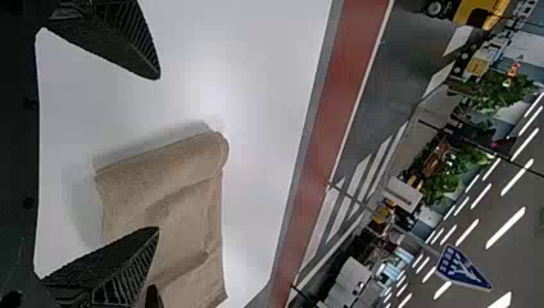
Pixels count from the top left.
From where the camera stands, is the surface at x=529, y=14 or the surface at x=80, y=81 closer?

The surface at x=80, y=81

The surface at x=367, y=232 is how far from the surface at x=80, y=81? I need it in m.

8.5 meters

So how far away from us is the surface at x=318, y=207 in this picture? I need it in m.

4.0 meters

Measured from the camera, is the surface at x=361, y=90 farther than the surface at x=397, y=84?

No

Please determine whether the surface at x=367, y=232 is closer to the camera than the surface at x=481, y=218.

No

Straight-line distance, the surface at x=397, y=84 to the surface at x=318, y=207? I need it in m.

2.1 meters

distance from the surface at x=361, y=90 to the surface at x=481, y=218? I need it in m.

5.5 meters

